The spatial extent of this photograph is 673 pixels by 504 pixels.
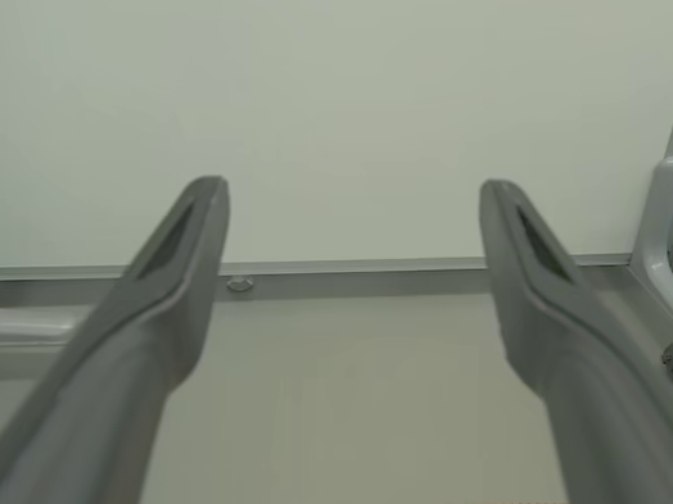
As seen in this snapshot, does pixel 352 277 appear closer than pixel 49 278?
No

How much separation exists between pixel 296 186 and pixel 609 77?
0.415 m

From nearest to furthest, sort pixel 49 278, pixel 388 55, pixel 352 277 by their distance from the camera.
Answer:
1. pixel 388 55
2. pixel 49 278
3. pixel 352 277

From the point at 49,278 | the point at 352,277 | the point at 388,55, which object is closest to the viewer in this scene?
the point at 388,55

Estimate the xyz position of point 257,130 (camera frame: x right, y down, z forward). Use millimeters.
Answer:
(-95, -147, 749)

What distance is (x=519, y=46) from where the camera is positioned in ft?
2.383

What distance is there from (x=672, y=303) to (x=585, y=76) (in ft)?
1.049

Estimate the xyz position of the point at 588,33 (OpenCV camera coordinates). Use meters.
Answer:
(0.305, -0.262, 0.728)

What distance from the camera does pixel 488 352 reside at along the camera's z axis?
33.11 inches

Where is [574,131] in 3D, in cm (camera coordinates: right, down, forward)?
(30.7, -15.5, 79.7)

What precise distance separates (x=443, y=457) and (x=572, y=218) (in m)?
0.375

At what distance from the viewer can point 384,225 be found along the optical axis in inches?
33.18

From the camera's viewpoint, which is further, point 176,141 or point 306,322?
point 306,322

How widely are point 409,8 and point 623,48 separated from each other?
27.6cm

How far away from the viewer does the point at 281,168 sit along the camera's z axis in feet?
2.562

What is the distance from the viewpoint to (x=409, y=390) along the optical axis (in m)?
0.785

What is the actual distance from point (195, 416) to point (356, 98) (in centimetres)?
41.2

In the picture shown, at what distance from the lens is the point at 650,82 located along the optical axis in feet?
2.531

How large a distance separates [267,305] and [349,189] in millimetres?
217

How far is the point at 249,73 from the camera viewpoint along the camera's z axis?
2.328 ft

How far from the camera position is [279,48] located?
0.696 meters

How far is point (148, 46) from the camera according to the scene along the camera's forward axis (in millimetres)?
678
